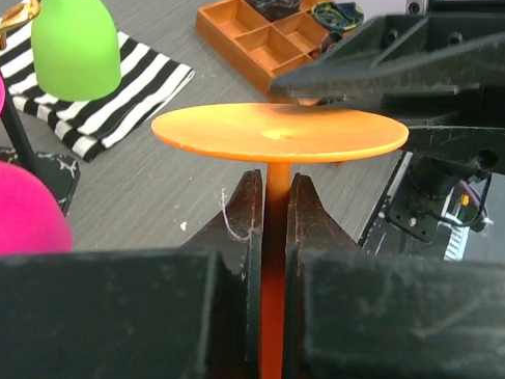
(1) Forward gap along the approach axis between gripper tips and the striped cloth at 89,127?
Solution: Approx. 260 millimeters.
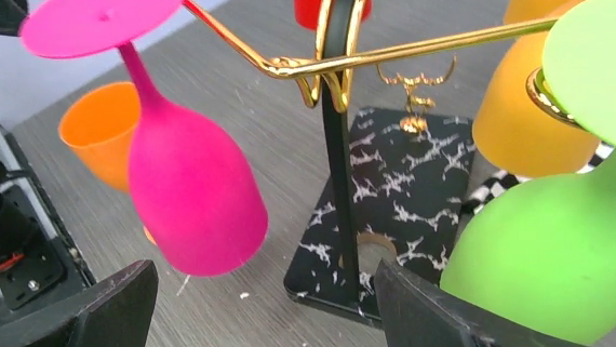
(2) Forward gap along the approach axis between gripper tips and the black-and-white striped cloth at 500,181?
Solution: Approx. 220 millimeters.
